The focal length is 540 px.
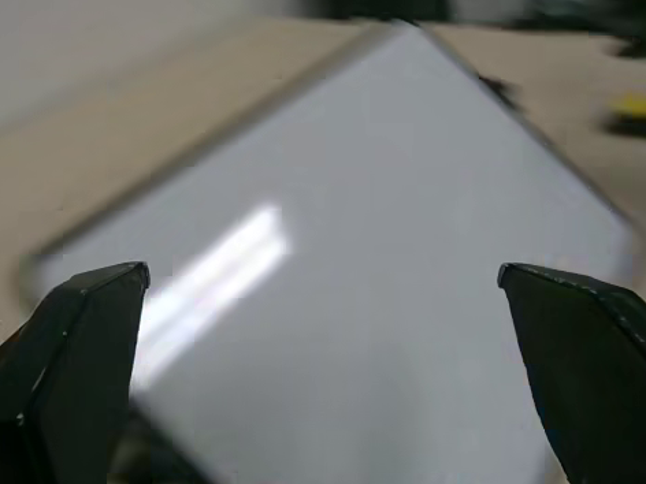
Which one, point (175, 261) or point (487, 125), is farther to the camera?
point (487, 125)

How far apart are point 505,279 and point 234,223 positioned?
11.7 cm

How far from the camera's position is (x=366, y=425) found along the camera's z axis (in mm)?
193

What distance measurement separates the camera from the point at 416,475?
7.62 inches

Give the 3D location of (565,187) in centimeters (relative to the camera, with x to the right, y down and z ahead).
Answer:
(13.9, -3.1, 31.9)

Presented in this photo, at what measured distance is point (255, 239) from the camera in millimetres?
204

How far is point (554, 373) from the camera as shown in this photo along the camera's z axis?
3.51 inches

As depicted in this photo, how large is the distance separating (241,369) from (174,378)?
23 millimetres

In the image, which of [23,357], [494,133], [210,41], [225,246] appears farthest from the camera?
[210,41]

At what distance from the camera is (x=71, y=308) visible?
7.1 cm

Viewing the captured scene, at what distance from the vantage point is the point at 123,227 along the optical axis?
179 millimetres

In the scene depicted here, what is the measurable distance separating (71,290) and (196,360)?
0.336 ft

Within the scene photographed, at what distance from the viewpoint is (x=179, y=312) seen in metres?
0.177

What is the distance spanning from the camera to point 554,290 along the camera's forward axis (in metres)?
0.090

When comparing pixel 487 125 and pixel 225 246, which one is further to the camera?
pixel 487 125

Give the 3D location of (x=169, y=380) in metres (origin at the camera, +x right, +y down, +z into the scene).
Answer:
(-0.048, 0.043, 0.165)

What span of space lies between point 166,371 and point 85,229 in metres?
0.054

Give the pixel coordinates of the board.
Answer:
(366,302)
